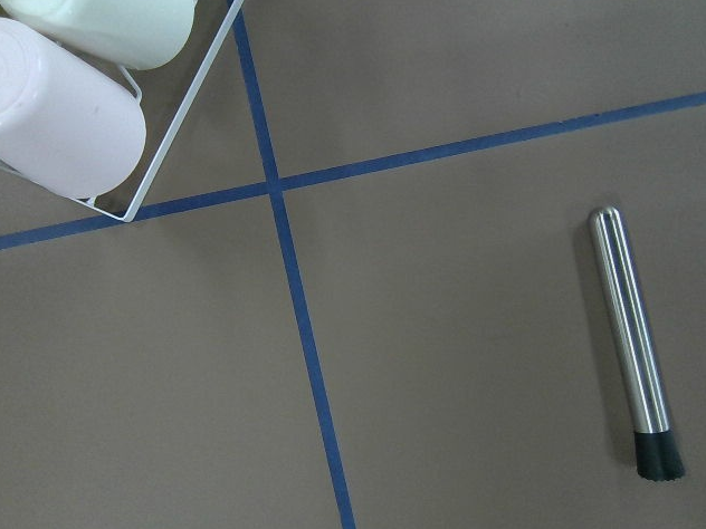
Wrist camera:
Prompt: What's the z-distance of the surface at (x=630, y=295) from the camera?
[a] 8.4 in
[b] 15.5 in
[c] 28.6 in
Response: [b] 15.5 in

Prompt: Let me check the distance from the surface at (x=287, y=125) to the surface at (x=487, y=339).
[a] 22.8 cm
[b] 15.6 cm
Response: [a] 22.8 cm

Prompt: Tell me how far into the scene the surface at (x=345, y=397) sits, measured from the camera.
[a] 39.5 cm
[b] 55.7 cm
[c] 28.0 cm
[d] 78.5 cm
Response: [a] 39.5 cm

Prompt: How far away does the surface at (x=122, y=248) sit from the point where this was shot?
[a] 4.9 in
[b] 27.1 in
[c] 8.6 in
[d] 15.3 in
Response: [d] 15.3 in

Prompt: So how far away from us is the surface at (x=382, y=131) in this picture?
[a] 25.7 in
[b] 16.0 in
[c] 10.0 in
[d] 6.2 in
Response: [b] 16.0 in

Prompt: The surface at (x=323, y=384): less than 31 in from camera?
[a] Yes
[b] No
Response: [a] Yes

